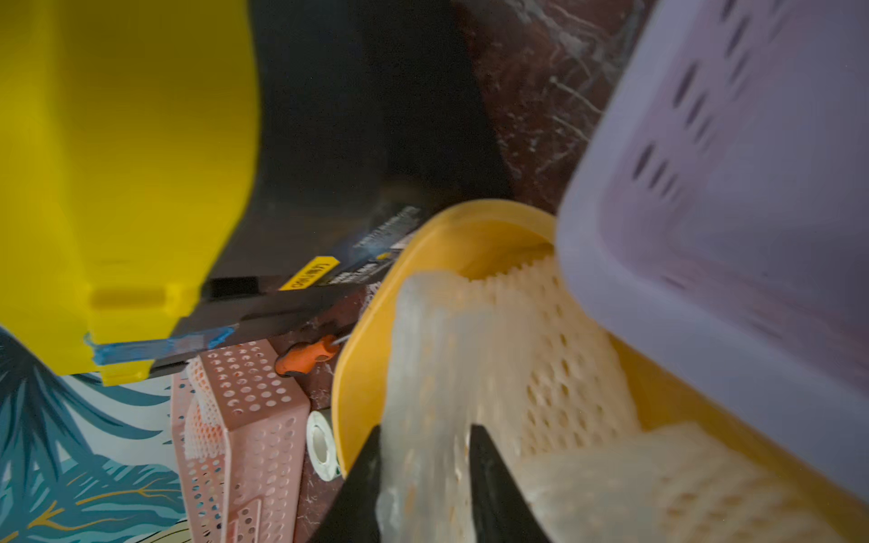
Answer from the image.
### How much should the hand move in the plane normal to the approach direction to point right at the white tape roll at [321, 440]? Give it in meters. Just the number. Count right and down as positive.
[-0.09, 0.16]

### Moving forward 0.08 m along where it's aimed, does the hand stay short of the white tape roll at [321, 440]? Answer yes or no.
Yes

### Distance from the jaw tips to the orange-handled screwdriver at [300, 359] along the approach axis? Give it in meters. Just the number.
0.16

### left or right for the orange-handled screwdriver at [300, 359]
left

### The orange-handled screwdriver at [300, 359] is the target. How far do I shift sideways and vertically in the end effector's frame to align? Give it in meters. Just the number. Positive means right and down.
[-0.12, 0.12]

